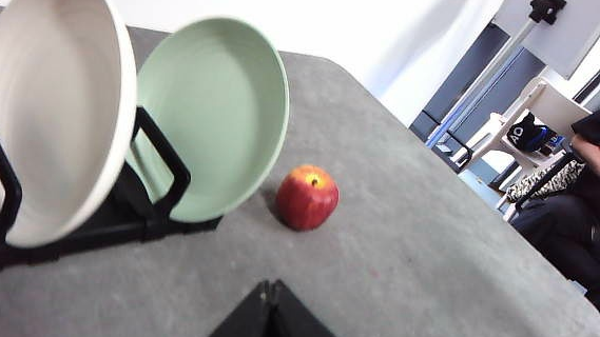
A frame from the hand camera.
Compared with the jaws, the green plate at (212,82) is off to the left.
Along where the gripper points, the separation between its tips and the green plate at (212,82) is thirty-nine centimetres.
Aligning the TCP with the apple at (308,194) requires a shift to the right.
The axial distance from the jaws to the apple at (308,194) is forty-two centimetres.
